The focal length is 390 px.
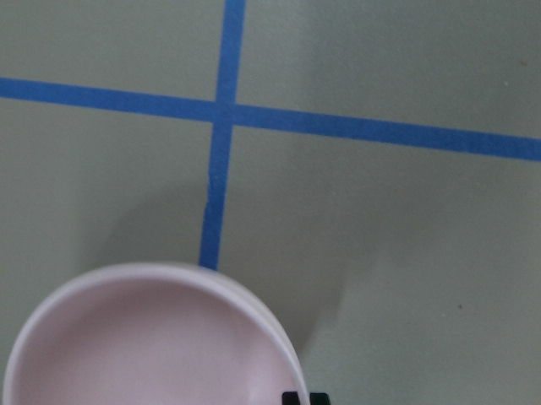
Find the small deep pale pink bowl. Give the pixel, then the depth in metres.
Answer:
(128,355), 0.188 metres

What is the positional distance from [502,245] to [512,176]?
34mm

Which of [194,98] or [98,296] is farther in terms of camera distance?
[194,98]

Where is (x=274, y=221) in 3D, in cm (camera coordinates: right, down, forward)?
(0.2, 1.0, 19.9)

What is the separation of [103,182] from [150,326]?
0.078 meters

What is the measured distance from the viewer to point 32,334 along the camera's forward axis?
16.6 centimetres

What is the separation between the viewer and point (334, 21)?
18.5 centimetres

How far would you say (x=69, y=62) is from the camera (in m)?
0.199

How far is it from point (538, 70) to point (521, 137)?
3.1 cm

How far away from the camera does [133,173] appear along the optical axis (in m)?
0.203

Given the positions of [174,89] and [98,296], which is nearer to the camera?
[98,296]

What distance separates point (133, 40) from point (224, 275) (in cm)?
12.8

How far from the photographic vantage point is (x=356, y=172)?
0.192 metres

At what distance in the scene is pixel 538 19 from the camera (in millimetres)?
176

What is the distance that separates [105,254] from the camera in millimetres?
210

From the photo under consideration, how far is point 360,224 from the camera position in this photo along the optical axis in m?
0.195

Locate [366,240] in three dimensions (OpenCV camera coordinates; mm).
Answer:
(48, 20, 195)
